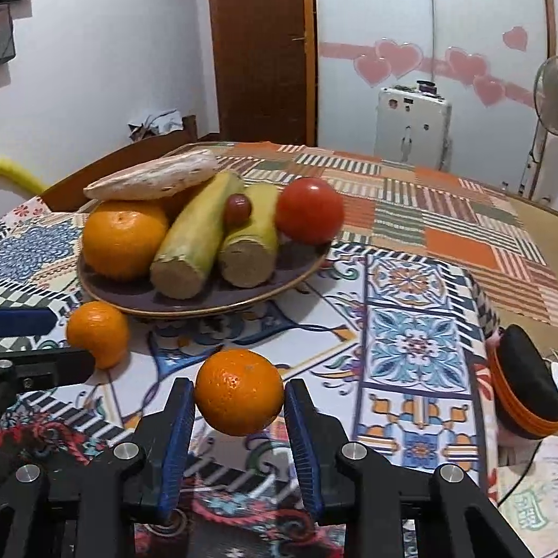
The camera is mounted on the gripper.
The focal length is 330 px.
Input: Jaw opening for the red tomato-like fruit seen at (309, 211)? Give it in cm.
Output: 5 cm.
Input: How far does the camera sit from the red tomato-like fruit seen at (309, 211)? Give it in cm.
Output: 20 cm.
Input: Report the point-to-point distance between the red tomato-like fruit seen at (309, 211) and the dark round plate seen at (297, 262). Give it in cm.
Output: 3 cm.
